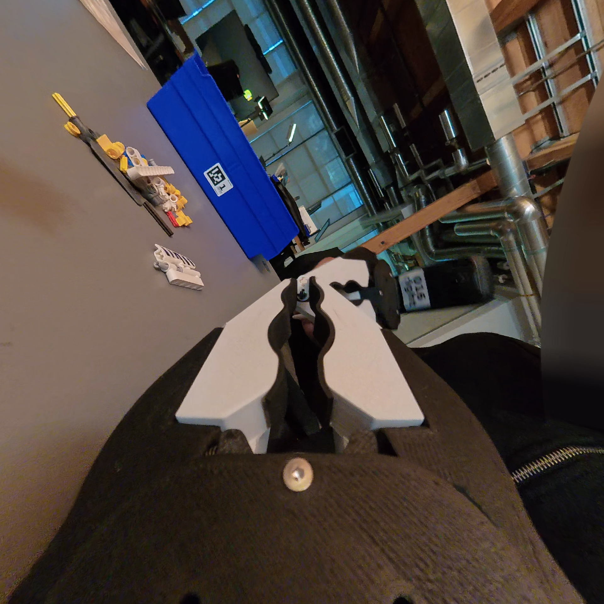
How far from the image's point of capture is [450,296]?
9.21 inches

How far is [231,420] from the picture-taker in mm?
64

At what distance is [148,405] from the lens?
6.7 centimetres

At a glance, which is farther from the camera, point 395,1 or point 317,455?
point 395,1

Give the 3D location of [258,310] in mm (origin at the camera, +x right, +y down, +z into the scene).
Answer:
(-18, 3, 104)

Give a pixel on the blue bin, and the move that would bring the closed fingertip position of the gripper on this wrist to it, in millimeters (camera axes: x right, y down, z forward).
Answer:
(215, 163), offset (-133, -200, 240)

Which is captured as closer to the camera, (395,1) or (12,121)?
(12,121)

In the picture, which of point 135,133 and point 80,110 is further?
point 135,133

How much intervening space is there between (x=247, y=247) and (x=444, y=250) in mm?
3972

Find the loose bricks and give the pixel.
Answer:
(153, 176)

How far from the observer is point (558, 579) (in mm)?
41

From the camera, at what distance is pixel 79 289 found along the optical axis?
11.6 centimetres

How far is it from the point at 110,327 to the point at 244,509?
11.3 cm

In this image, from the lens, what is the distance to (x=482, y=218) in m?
2.57

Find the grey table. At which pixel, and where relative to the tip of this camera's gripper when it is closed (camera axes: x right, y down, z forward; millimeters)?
(81, 310), offset (-96, 18, -42)

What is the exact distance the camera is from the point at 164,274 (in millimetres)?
185

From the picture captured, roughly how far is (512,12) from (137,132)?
3.32 metres

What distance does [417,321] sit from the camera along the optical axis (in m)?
3.53

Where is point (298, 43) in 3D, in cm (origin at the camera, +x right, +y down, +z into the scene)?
(-6.8, -483.2, 474.4)

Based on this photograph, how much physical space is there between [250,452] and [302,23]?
644.3 cm
